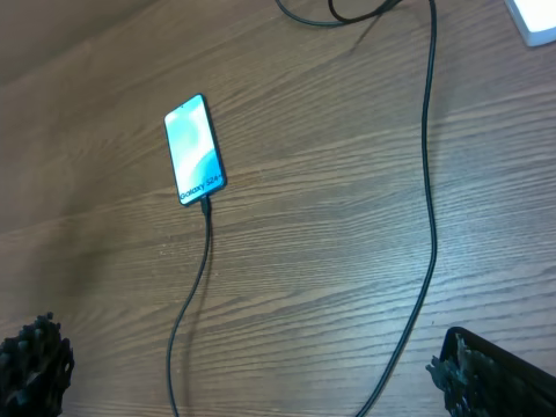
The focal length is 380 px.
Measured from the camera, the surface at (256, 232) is 18in away.
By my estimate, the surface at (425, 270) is 14in from the camera.
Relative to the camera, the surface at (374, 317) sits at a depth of 15in.
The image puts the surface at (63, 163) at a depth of 26in.
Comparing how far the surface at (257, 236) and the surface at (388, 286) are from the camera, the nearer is the surface at (388, 286).
